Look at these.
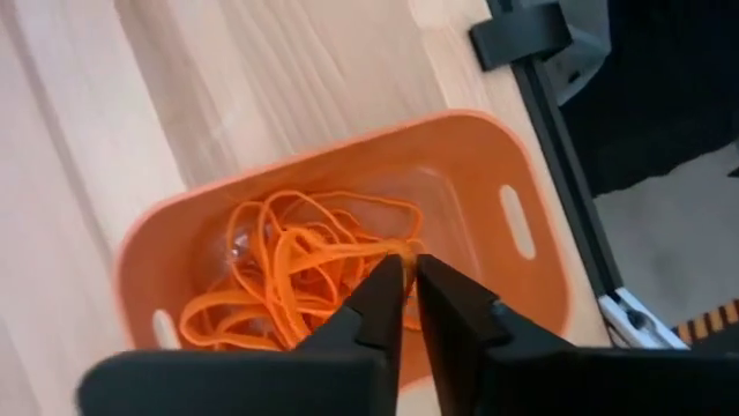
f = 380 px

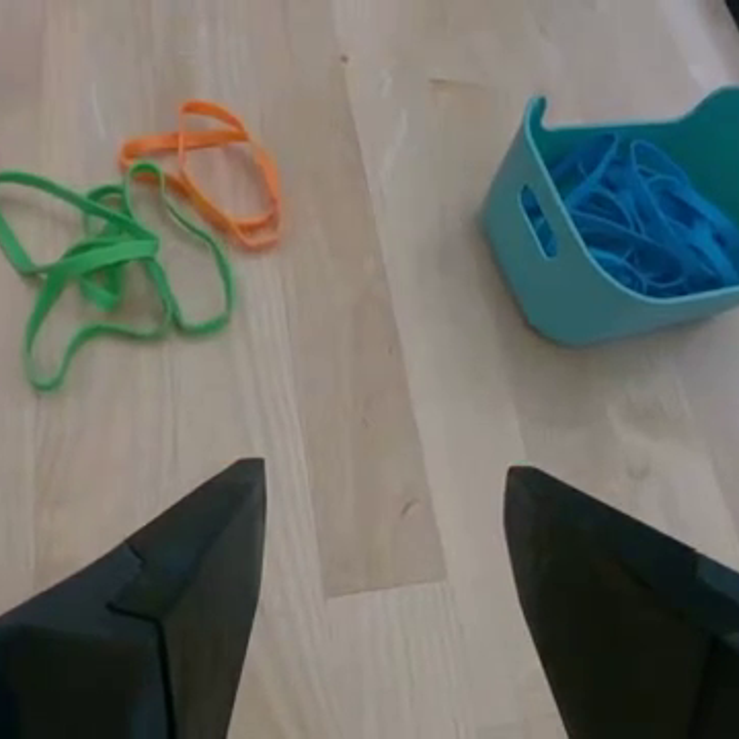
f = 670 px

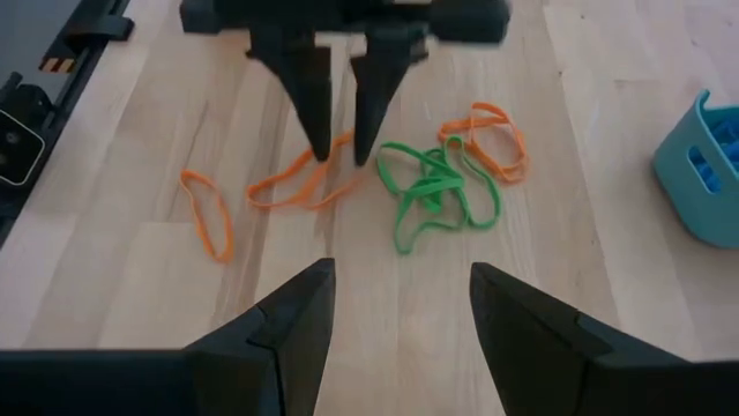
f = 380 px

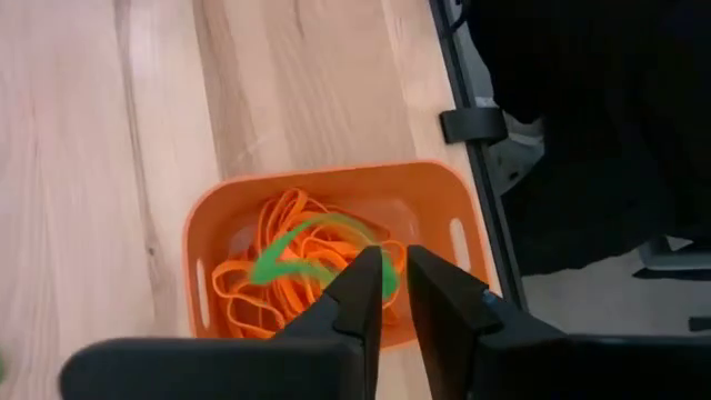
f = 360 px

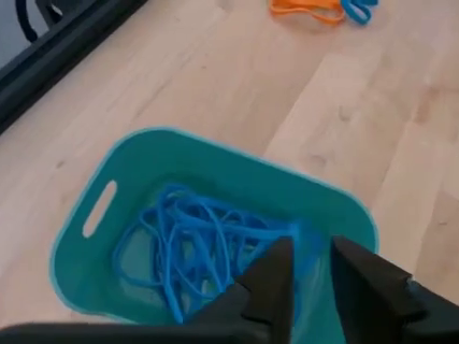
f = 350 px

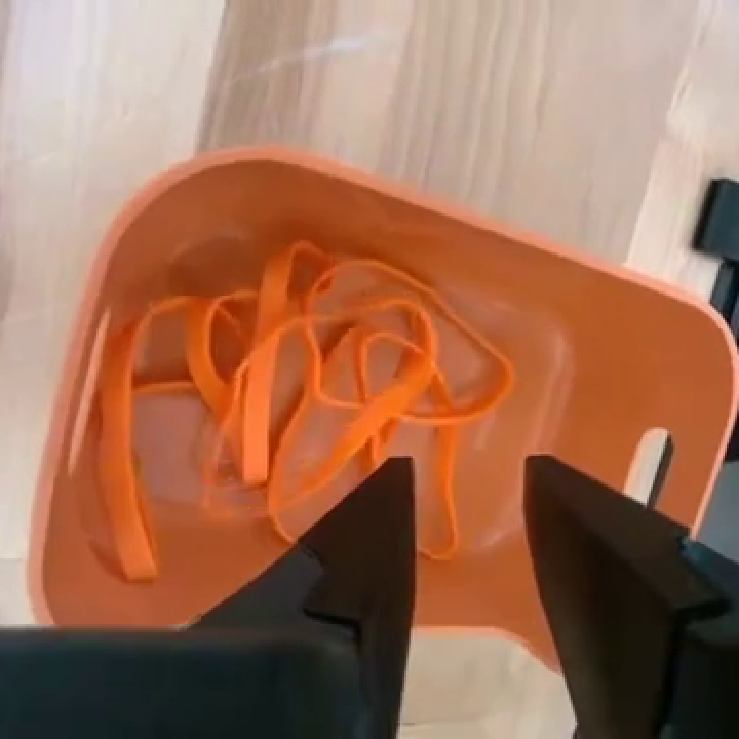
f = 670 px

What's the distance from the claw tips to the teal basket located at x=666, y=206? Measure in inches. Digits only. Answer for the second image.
10.7
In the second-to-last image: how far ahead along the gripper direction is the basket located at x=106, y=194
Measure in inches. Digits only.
3.6
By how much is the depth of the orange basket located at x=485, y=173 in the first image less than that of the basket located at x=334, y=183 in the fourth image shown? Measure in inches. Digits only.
1.6
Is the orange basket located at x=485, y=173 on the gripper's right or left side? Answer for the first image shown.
right
